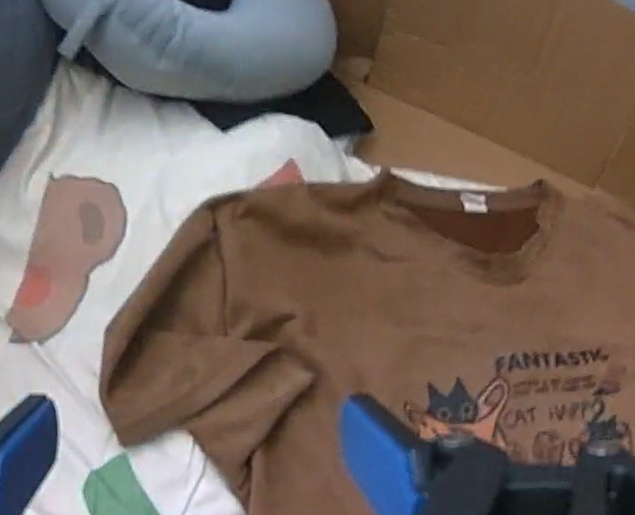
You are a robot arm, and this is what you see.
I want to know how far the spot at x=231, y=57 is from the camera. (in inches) 21.0 inches
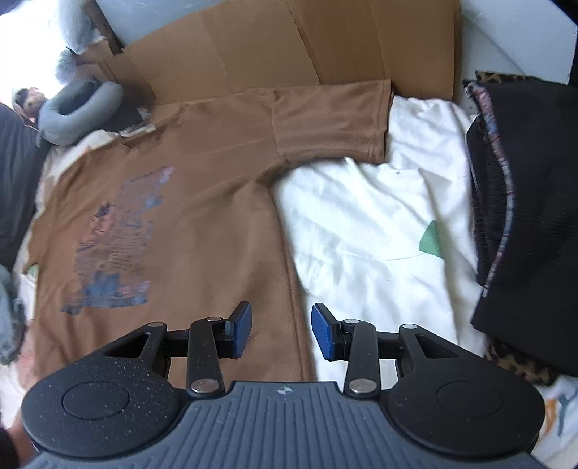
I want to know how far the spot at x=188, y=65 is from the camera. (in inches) 17.5 inches
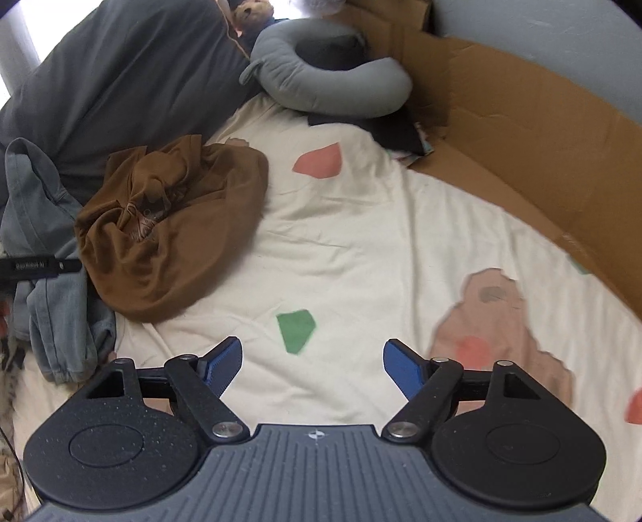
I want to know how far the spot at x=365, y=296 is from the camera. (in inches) 13.4 inches
